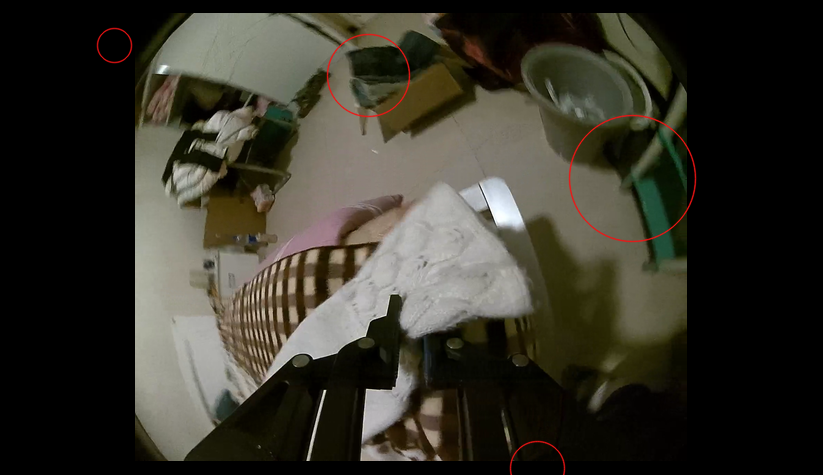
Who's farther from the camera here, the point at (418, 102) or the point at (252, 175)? point at (252, 175)
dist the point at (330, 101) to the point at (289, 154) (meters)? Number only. 0.51
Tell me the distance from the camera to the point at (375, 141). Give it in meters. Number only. 0.75
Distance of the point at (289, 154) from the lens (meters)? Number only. 1.30
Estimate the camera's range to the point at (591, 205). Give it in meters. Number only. 0.35
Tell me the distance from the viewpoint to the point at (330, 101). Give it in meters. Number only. 1.07
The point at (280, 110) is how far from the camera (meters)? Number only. 1.19
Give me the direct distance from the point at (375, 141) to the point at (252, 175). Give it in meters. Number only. 1.19
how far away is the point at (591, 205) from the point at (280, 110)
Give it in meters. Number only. 1.94
